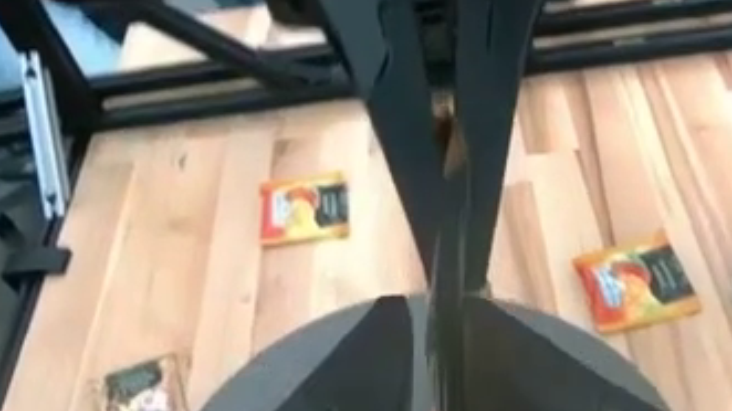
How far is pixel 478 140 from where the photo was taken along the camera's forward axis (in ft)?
0.399

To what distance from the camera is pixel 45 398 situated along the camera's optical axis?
0.548 metres

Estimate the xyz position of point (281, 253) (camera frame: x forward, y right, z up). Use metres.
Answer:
(0.601, -0.070, -0.040)

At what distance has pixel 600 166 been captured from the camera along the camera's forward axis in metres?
0.603

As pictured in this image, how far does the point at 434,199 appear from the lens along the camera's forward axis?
123mm

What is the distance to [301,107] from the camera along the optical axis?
71.4cm

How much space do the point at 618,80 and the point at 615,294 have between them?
23.8cm

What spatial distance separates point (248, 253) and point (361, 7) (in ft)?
1.635

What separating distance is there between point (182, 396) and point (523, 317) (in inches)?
10.09

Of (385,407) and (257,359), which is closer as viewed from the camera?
(385,407)

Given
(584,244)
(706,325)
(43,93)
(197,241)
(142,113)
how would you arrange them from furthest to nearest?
(142,113), (43,93), (197,241), (584,244), (706,325)

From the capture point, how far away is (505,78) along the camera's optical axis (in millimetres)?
122

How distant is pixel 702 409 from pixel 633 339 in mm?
63

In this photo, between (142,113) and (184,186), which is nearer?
(184,186)

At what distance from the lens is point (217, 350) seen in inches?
21.66

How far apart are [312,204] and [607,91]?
289mm

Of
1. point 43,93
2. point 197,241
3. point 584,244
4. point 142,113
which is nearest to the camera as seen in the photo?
point 584,244

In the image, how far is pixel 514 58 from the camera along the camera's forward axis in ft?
0.399

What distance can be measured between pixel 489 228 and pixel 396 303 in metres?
0.029

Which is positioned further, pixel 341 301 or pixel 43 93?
pixel 43 93

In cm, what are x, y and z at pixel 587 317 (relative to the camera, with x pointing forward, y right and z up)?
(51.5, 15.9, -8.0)

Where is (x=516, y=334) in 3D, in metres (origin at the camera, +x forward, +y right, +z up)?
(0.090, 0.019, -0.016)

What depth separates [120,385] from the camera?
53.8cm
